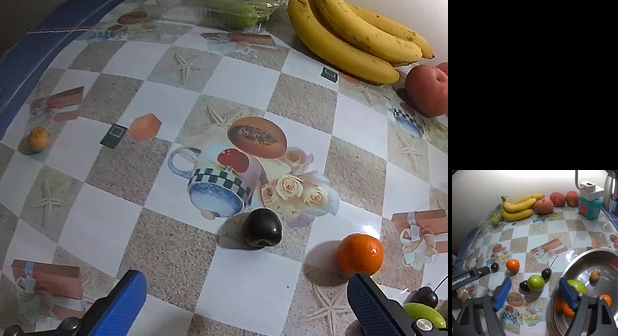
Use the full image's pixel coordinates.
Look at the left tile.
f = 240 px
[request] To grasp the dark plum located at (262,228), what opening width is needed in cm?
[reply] Approximately 2.9 cm.
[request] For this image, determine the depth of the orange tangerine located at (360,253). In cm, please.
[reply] Approximately 15.4 cm.
